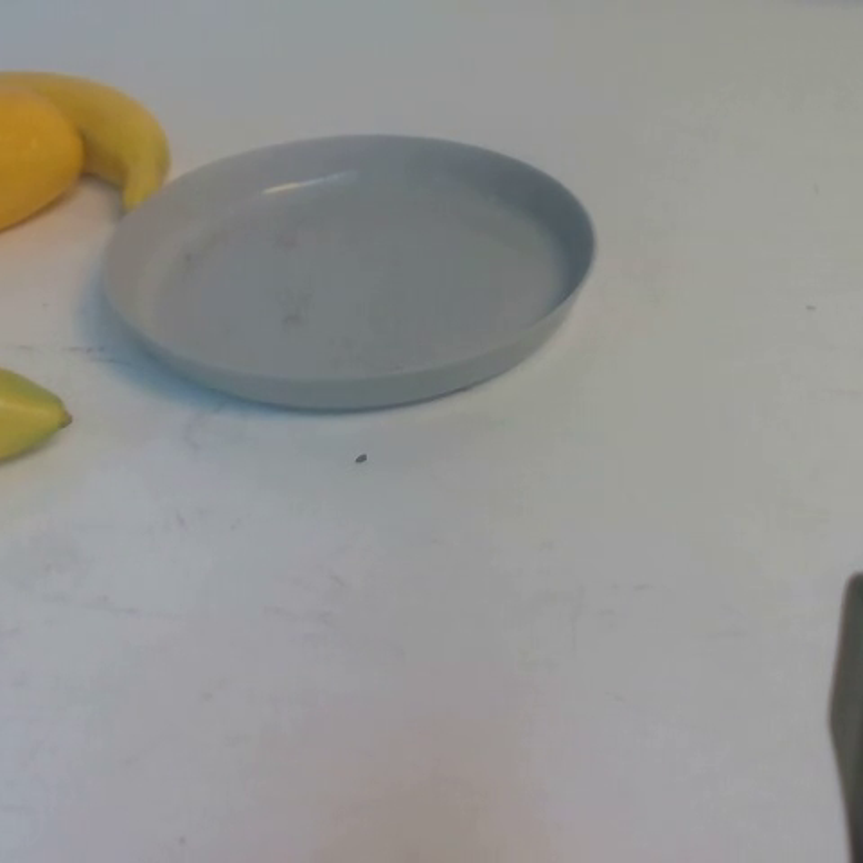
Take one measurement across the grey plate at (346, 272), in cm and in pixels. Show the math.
True size ≈ 19.2 cm
Edges: (99, 273), (587, 273)
Apparent size = 587 - 99 = 488 px
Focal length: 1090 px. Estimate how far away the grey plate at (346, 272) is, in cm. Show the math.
Distance = focal length * true size / apparent size = 1090 * 19.2 / 488 = 42.9 cm
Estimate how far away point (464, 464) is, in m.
0.371
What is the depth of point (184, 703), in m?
0.294
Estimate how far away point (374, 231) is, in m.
0.487
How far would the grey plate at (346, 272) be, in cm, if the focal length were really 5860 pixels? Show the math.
Distance = focal length * true size / apparent size = 5860 * 19.2 / 488 = 230.6 cm
